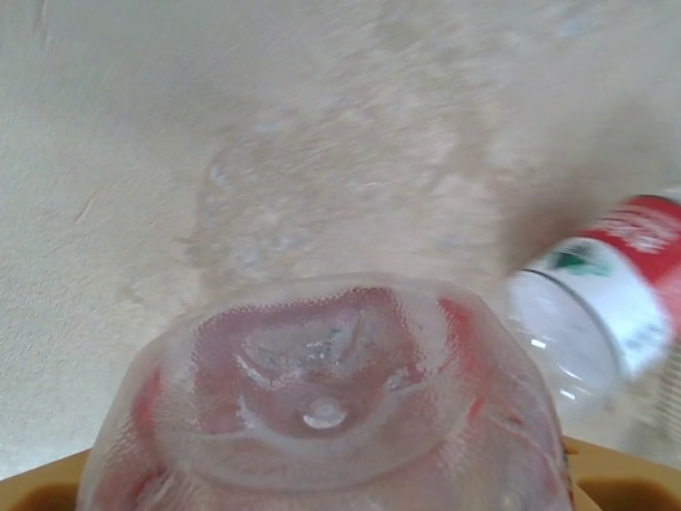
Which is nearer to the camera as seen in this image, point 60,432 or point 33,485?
point 33,485

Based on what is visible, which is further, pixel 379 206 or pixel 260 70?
pixel 379 206

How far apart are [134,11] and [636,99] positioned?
0.798ft

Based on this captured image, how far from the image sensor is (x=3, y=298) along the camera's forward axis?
16.3 centimetres

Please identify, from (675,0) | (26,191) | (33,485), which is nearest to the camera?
(33,485)

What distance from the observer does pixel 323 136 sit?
0.655 ft

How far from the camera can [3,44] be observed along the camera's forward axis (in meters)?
0.154

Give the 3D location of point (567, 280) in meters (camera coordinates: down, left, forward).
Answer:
(0.010, -0.091, 0.203)

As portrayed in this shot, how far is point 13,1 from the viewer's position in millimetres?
154

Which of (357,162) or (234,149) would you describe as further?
(357,162)

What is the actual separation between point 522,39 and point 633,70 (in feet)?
0.246

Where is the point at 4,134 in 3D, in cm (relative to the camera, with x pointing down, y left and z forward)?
(-3.8, 10.6, 15.7)

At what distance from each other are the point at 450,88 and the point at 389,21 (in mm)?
39

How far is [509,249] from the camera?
24.5 centimetres

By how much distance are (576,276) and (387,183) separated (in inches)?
3.36

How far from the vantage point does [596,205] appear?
0.264 m

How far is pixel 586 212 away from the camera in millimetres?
262

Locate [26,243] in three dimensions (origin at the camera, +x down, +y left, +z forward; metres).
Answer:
(-0.004, 0.103, 0.164)

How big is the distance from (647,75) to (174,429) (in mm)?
297

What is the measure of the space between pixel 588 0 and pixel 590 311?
0.501 ft

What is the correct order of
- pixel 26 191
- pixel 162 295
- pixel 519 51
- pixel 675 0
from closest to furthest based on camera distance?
1. pixel 26 191
2. pixel 162 295
3. pixel 519 51
4. pixel 675 0

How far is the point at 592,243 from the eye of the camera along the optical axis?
0.700 ft

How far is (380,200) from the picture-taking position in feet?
0.701
